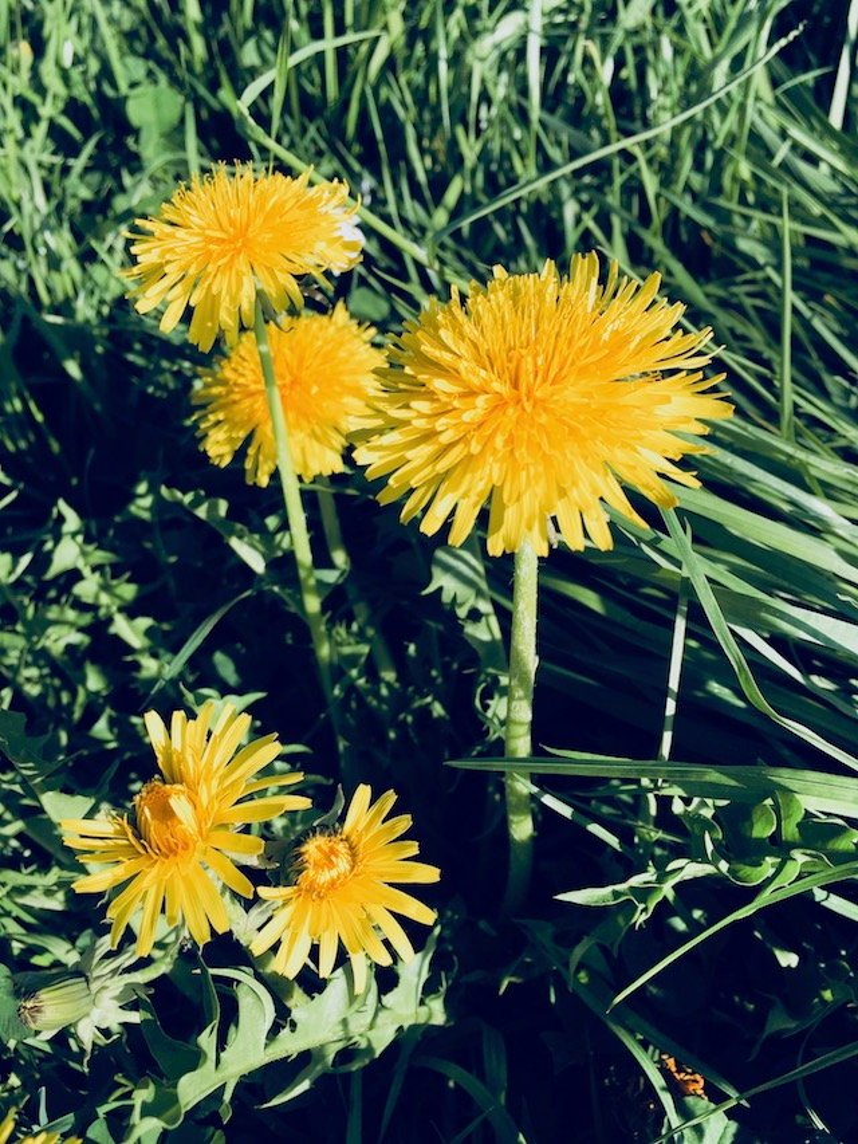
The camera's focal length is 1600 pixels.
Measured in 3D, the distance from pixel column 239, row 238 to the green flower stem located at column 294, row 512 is 44 mm.
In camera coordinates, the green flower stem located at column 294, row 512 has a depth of 258 mm.
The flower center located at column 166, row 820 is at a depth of 220 mm.
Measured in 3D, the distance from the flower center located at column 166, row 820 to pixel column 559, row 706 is 98 mm.
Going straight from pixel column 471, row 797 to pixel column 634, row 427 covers 107 mm.
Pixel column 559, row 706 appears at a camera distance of 296 mm.
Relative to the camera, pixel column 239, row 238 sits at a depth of 242 mm.
